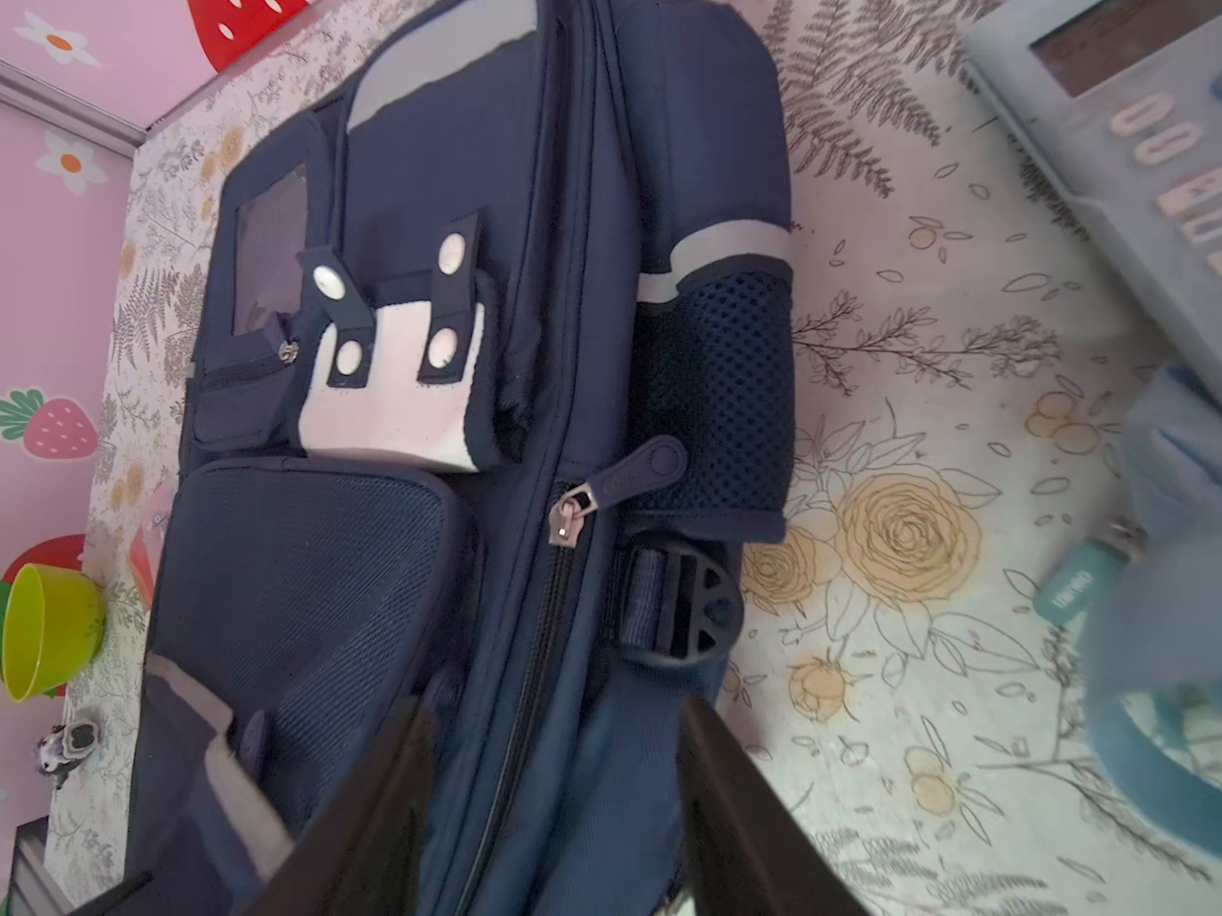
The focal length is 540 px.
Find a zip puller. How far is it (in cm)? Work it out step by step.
Pixel: (650, 470)
Endpoints: (548, 533), (684, 446)
Size in pixels = √((684 - 548)² + (533 - 446)²) = 161 px
Actual size ≈ 4.6 cm
Distance = focal length · actual size / size in pixels = 540 · 4.6 / 161 = 15.4 cm
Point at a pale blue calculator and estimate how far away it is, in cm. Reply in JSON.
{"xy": [1151, 66], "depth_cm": 13.8}
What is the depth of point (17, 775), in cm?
57.1
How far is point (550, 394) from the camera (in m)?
0.174
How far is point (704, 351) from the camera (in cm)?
16.0
